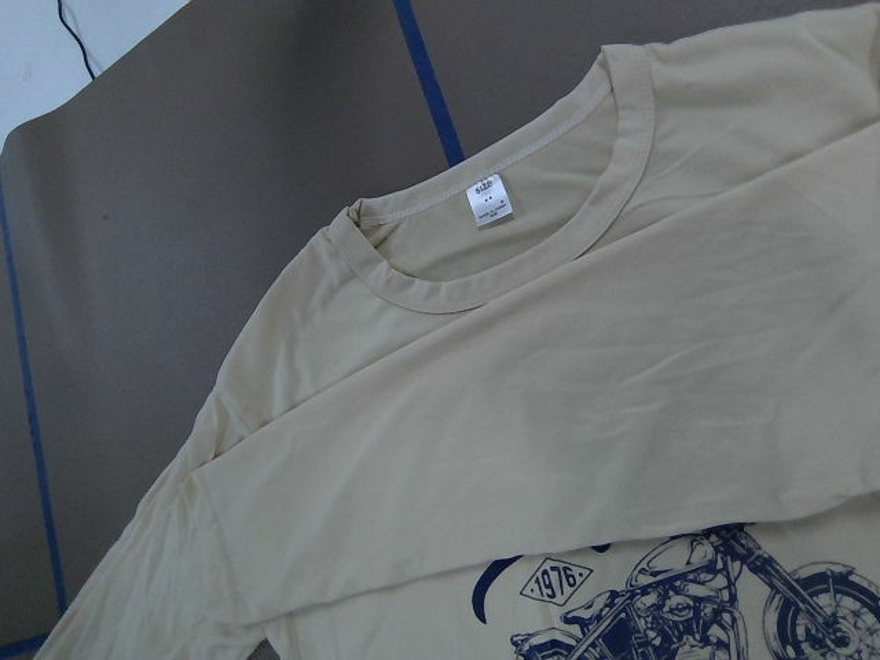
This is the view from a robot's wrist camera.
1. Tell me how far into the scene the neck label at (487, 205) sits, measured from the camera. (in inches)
13.5
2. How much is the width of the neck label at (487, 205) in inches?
0.8
